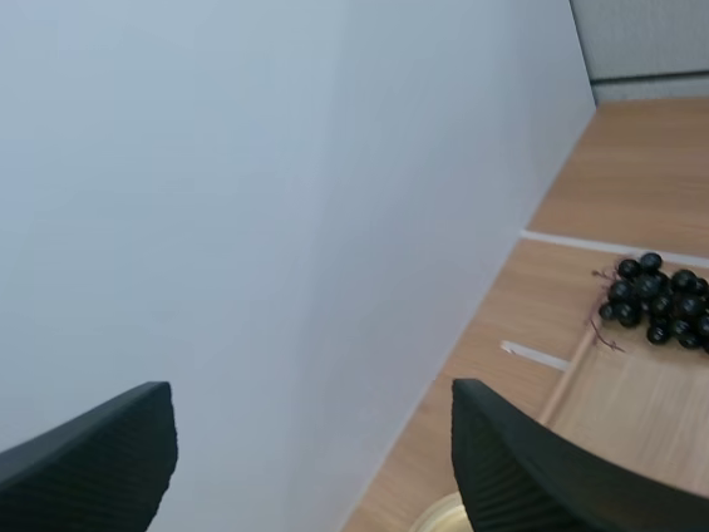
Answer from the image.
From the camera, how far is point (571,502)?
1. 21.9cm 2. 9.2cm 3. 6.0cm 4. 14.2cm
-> 3. 6.0cm
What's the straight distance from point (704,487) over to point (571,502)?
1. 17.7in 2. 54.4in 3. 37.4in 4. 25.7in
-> 1. 17.7in
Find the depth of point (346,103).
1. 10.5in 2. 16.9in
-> 2. 16.9in
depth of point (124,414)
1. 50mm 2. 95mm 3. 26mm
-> 2. 95mm
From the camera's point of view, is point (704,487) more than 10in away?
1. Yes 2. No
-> 1. Yes
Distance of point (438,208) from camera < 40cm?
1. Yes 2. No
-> 2. No
